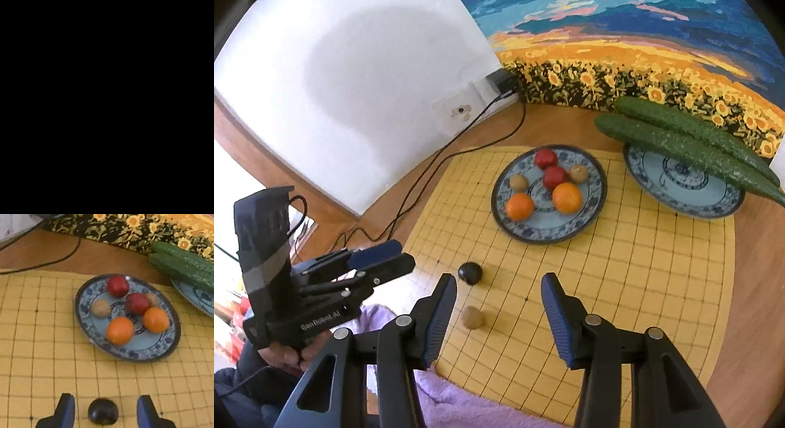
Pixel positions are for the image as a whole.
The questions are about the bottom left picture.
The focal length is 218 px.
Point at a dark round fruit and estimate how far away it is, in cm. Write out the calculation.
Pixel: (102, 411)
Edge pixels: (87, 412), (118, 412)
Size in the image = 118 - 87 = 31 px
Actual size ~ 2.9 cm
Distance from the camera = focal length * actual size / size in the image = 218 * 2.9 / 31 = 20.4 cm
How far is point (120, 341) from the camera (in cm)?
24.8
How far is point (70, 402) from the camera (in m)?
0.106
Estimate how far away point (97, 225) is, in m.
0.367
